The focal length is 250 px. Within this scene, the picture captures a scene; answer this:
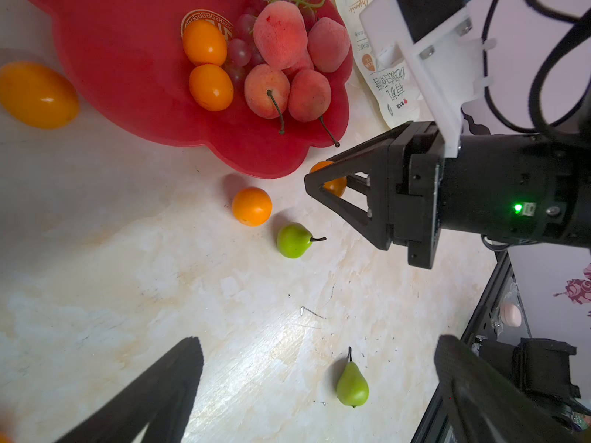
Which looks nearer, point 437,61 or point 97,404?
point 437,61

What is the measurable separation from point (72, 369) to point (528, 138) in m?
0.285

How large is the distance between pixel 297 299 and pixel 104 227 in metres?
0.164

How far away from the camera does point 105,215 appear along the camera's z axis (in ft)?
0.579

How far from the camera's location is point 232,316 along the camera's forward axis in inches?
8.45

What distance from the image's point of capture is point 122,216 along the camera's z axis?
18.2cm

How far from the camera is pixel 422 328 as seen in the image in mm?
363

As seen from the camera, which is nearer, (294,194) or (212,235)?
(212,235)

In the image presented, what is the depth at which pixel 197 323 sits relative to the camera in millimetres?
201

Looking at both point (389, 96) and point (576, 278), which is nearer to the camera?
point (389, 96)

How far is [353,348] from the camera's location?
285 mm

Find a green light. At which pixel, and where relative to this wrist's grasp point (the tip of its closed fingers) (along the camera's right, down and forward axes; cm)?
(518, 208), offset (10.8, -5.3, 2.3)

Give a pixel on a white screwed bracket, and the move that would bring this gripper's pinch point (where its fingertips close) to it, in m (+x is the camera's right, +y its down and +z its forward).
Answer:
[430,57], offset (0.066, -0.131, 0.031)

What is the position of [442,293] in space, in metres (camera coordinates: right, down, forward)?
(0.251, 0.114, 0.405)

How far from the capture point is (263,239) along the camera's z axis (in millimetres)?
237

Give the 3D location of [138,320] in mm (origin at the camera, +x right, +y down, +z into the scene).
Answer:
(-105, 62, 181)

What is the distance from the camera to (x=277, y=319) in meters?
0.237

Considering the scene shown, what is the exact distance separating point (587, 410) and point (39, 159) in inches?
22.82

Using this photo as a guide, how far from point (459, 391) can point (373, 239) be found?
0.315ft
